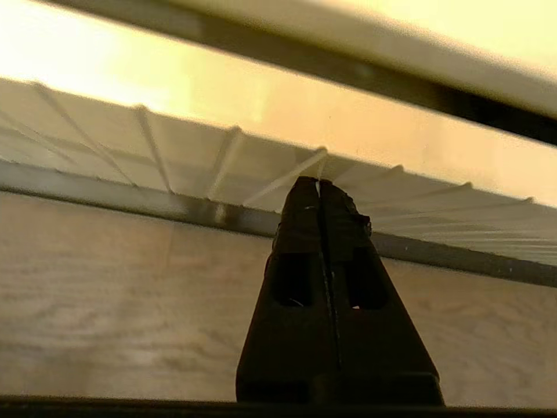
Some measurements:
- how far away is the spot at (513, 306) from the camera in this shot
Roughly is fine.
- 60 centimetres
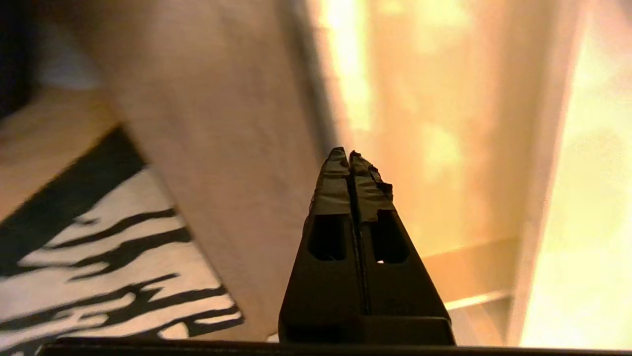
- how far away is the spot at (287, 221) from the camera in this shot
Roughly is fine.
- 71 centimetres
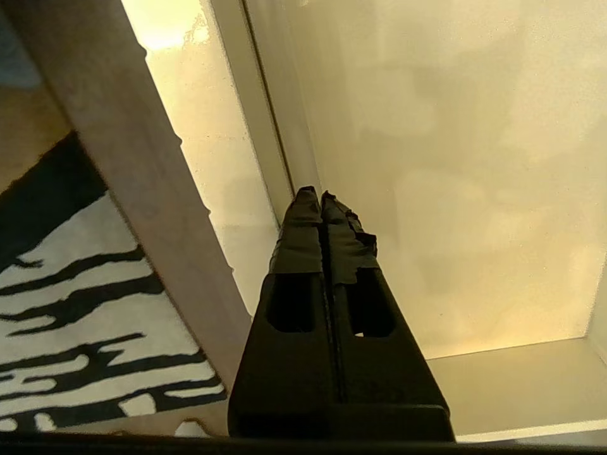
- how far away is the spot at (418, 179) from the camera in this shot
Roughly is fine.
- 24 centimetres
